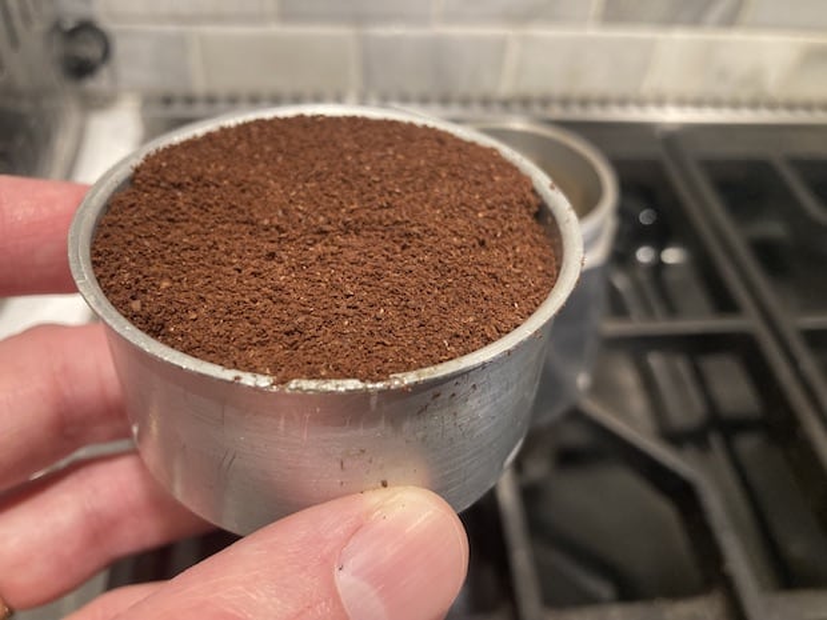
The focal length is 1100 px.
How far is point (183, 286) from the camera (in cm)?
53.5
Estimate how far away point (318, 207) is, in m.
0.570
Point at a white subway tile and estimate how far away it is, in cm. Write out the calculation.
Position in the image: (719, 66)
Edge pixels: (650, 71), (794, 60)
Size in pixels = sqrt((794 - 650)^2 + (71 - 60)^2) = 144 px
Physical size: about 14.5 cm
Depth = focal length * physical size / size in pixels = 1100 * 14.5 / 144 = 110.8 cm
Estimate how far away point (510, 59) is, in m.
1.066
